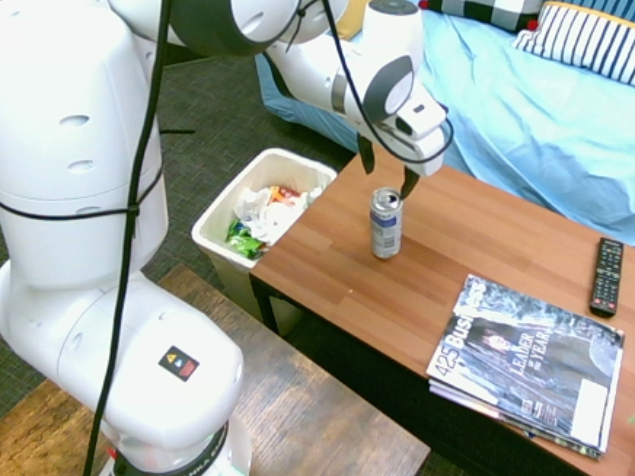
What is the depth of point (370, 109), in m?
0.731
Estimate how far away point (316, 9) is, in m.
0.517
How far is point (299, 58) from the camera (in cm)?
75.0
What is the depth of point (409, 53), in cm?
77.7
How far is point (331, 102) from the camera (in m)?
0.752
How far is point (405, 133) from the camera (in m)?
0.843
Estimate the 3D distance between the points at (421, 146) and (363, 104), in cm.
15.3
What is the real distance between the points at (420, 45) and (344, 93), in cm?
14.0
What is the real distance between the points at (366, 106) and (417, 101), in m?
0.145
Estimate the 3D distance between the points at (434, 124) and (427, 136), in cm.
2.1
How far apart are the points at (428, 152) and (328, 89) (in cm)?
19.6
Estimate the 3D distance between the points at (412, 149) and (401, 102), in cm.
12.3
